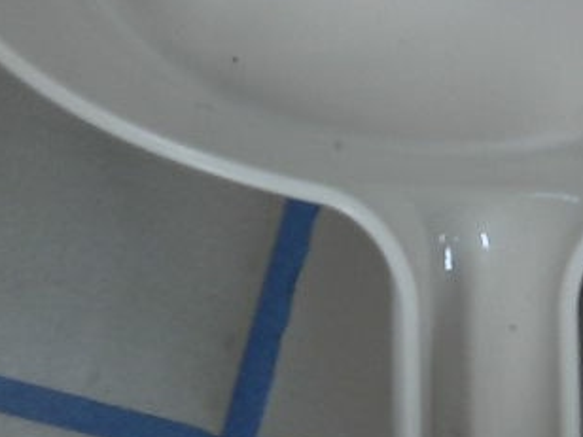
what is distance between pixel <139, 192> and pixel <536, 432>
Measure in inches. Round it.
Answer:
They're about 6 in apart.
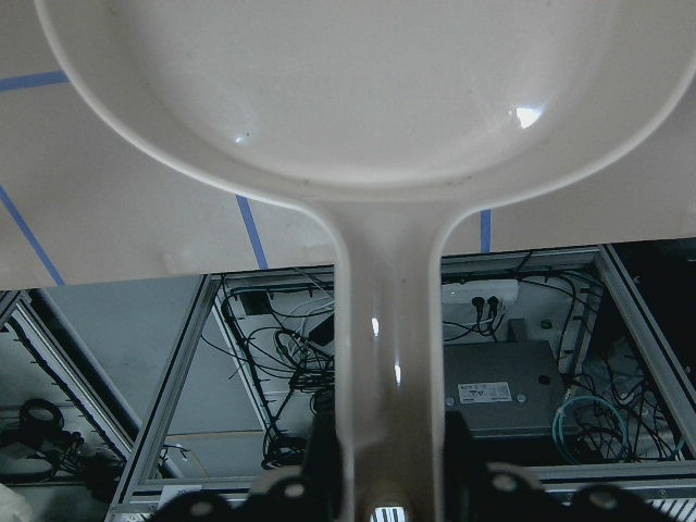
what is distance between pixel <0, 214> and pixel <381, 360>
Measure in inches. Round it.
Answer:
They're about 20 in apart.
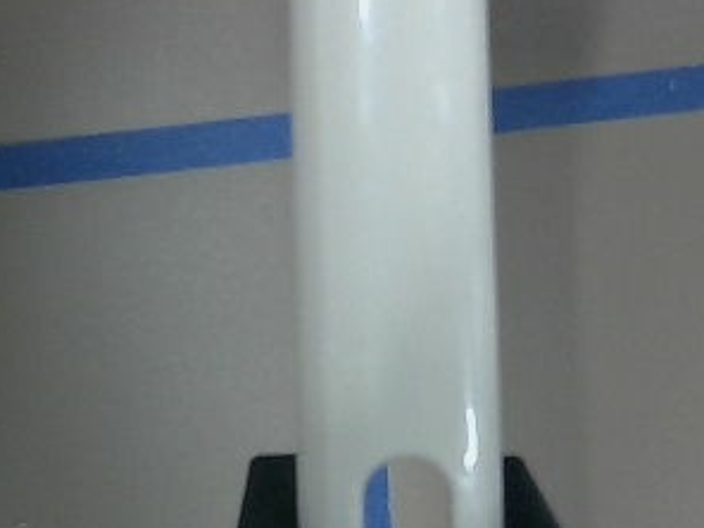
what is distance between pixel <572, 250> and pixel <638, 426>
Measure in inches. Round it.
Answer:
They're about 2 in apart.
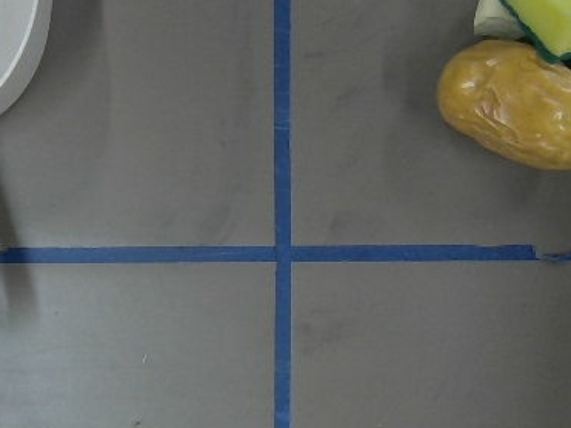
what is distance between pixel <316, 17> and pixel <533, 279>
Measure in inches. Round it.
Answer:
They're about 8 in apart.
